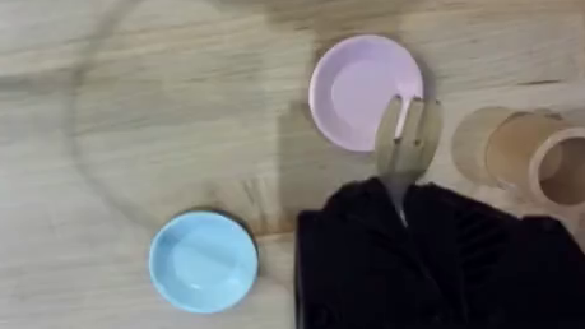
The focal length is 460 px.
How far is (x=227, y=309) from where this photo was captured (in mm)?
361

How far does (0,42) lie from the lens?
308 millimetres

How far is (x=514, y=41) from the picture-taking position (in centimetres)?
32.8

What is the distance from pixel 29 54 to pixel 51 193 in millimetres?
98

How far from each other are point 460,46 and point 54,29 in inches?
10.97

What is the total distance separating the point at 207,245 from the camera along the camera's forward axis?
34.4cm

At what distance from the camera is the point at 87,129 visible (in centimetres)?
32.4

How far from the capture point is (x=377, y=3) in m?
0.317

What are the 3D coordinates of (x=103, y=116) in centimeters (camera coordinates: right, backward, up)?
(-13.2, -32.3, 3.3)

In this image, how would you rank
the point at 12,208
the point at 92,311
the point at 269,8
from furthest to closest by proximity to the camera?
the point at 92,311, the point at 12,208, the point at 269,8

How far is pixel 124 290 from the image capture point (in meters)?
0.353

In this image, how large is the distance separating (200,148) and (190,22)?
0.087 meters

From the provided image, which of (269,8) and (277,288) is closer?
(269,8)

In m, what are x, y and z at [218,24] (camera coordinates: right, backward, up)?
(-0.050, -0.314, 0.095)

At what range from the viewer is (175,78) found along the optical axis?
320mm

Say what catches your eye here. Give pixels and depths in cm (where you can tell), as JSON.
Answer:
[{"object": "fork", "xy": [403, 144]}, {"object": "pink plate", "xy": [366, 91], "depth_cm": 32.6}]

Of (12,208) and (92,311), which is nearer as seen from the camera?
(12,208)

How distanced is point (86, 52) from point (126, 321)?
0.203 m
